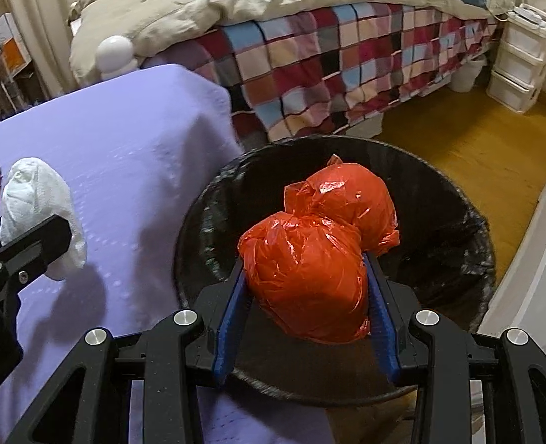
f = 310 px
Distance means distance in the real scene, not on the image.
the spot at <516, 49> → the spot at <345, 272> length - 169.0 centimeters
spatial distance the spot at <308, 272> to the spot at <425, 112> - 142.3 centimeters
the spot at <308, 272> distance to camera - 8.5 centimeters
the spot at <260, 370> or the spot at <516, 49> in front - The spot at <260, 370>
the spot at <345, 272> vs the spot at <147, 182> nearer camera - The spot at <345, 272>
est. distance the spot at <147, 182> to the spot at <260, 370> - 15.1 centimeters
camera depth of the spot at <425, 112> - 122.5 centimeters
